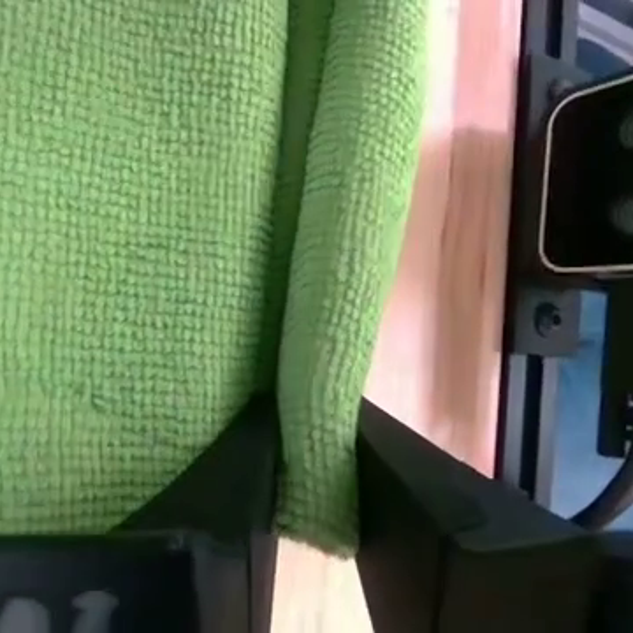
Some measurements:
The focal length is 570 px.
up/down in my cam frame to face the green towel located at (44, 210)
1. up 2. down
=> 1. up
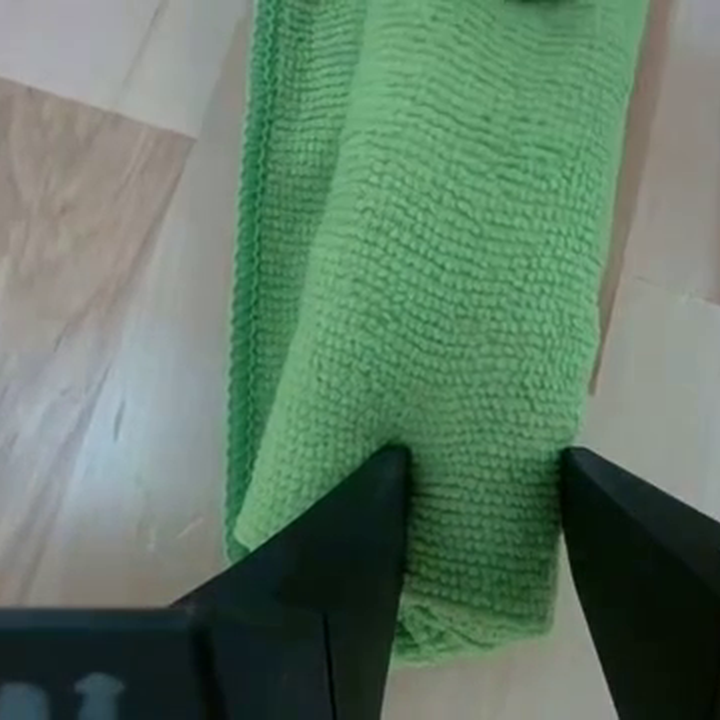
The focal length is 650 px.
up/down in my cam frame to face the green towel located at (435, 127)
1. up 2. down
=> 1. up
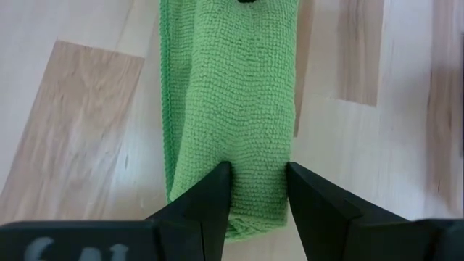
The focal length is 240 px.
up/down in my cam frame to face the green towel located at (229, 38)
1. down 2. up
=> 2. up
